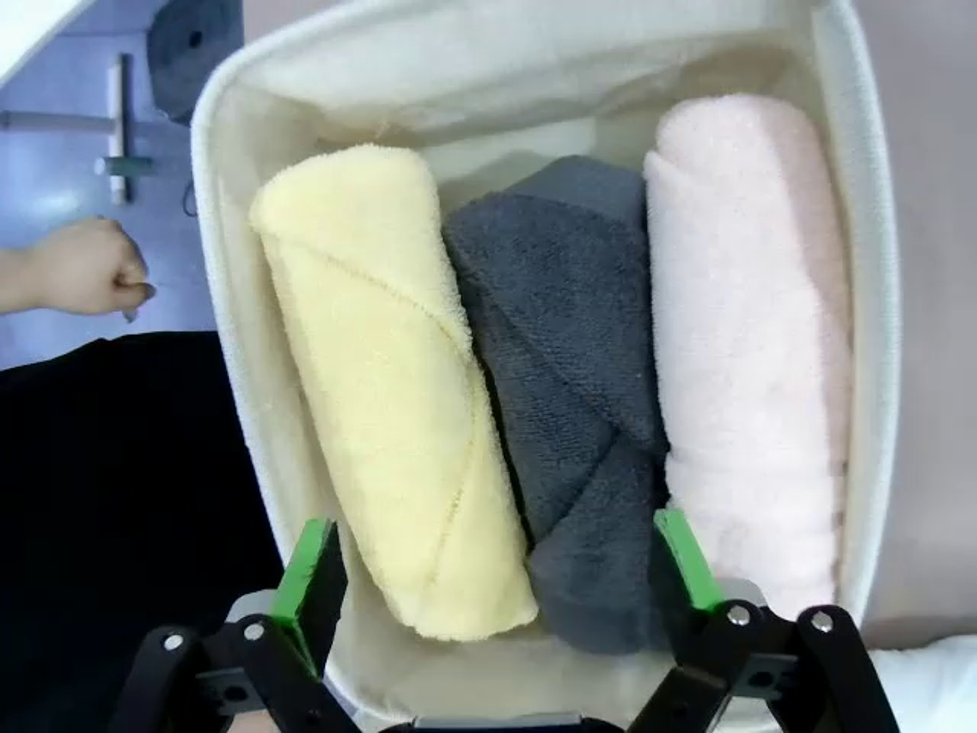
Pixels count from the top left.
To put the white towel at 748,245 at the image centre by turning the camera, should the camera turn left or right? Answer: right
Which way, right or left, should you tell someone standing in front of the camera and facing it to turn so the white towel at 748,245 is straight ahead? Answer: left
